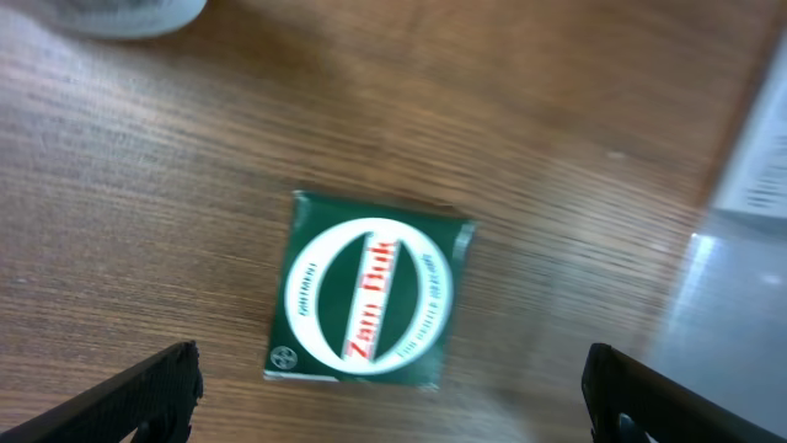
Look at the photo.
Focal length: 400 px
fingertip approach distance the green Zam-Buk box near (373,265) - 1.8 in
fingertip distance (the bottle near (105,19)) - 5.7 in
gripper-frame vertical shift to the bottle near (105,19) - 3.0 in up
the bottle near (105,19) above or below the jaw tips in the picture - above
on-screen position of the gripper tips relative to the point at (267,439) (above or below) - above
